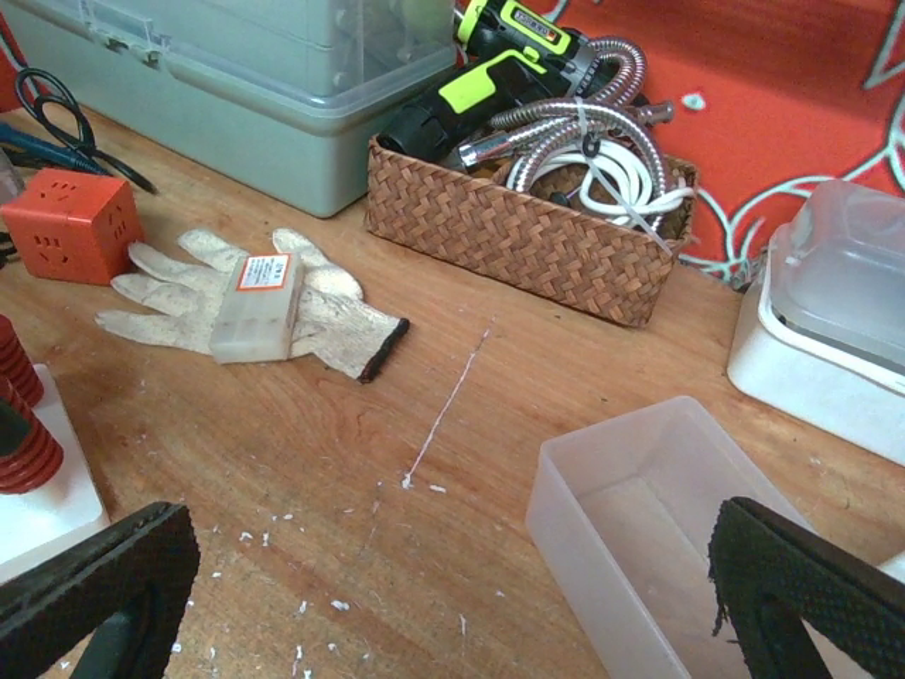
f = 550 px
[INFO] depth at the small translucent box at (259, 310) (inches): 15
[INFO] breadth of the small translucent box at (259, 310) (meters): 0.05
